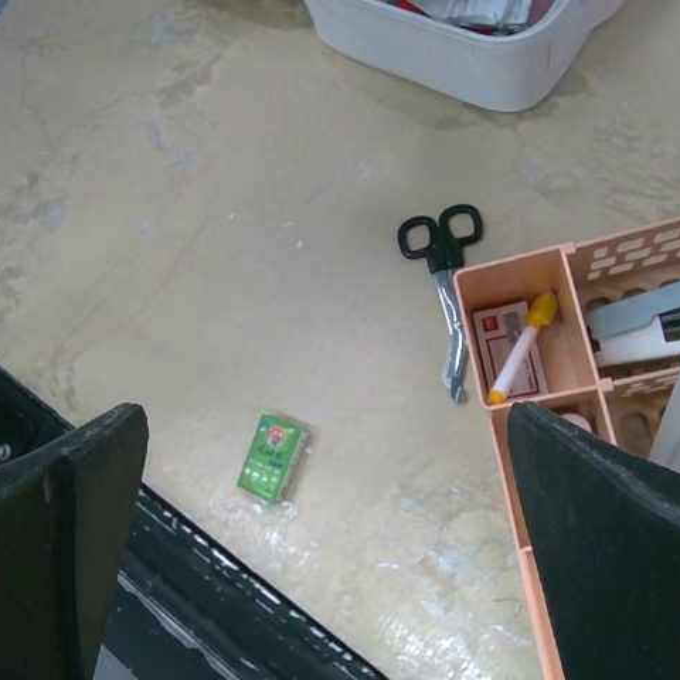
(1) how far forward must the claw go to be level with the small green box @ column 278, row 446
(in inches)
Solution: 5.7 in
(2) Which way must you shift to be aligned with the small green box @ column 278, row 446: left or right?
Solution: Left
